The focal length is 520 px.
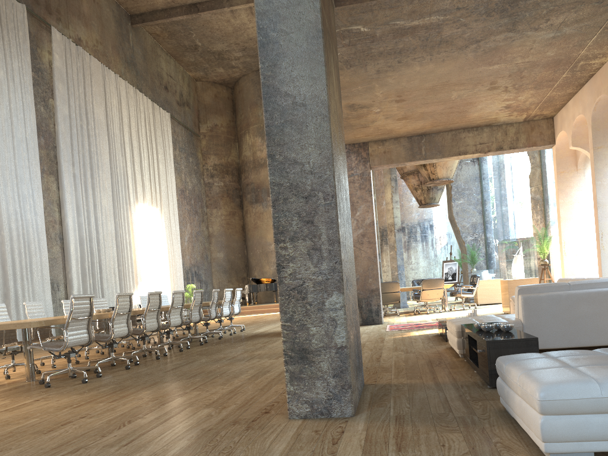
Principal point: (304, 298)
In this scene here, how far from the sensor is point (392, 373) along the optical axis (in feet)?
16.4

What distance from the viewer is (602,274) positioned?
27.9 feet

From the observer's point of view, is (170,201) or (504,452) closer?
(504,452)

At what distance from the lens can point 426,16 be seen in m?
5.95

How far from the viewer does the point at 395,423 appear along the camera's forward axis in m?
3.21

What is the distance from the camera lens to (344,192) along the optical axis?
13.2ft

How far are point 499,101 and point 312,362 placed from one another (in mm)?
7586

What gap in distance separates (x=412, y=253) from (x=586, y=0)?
59.9 ft

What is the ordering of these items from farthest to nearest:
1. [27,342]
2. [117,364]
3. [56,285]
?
[56,285] → [117,364] → [27,342]

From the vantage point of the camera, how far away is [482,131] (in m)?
10.5

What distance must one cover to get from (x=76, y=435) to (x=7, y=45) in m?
12.8

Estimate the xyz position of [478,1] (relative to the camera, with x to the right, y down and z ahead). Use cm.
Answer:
(191, -325, 571)

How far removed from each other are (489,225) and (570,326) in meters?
20.3

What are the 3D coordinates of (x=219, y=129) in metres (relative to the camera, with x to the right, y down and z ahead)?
(-4.25, -8.49, 26.24)

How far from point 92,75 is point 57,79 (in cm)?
194

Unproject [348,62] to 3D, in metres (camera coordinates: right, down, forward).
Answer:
(0.60, -3.16, 7.00)

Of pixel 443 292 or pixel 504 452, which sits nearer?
pixel 504 452

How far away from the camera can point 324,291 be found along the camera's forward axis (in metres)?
3.45

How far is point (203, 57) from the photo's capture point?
23330mm

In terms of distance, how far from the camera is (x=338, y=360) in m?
3.45

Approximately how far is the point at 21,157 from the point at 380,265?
1107cm

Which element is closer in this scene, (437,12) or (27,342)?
(437,12)

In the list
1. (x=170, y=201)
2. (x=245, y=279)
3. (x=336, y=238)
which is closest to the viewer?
(x=336, y=238)
